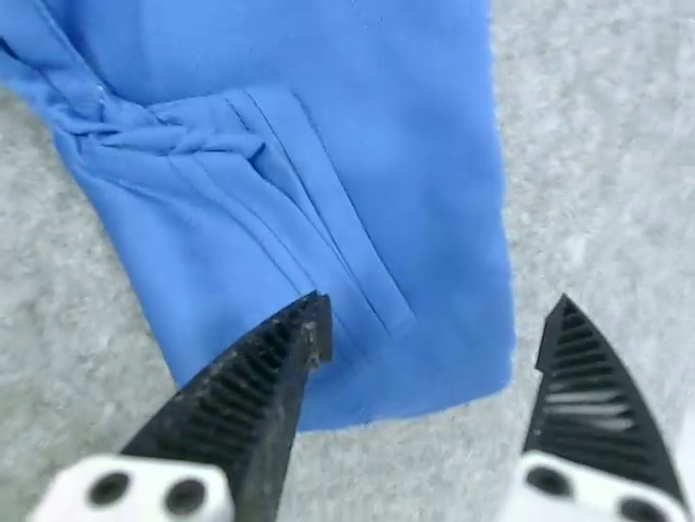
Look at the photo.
**Give me the range from the camera to the creased blue shirt seen at (293, 163). Roughly is fine. Write numbers in words.**
Seventeen centimetres.

**Which is further into the scene, the surface at (70, 41) or the surface at (422, 319)?**
The surface at (422, 319).

**Which has the larger distance to the camera, the surface at (81, 244) or the surface at (685, 367)?**
The surface at (685, 367).

**What distance is the surface at (679, 127) from the camera at? Roughly is fine. Write numbers in words.**
Twenty-three centimetres.

**How far is the creased blue shirt seen at (293, 163) located from the surface at (679, 127)? Roughly is fine. Write numbers in words.**
Eighteen centimetres.

**quick check: the surface at (463, 325) or the surface at (386, 505) closer to cam?**
The surface at (463, 325).

**What's the 3D distance the surface at (422, 319) to the surface at (81, 244)? Roughly is fine. Write numbers in words.**
Thirteen centimetres.

**What's the 3D distance the surface at (463, 325) to the surface at (386, 505)? Roughly is fine. Write numbers in words.**
Twelve centimetres.

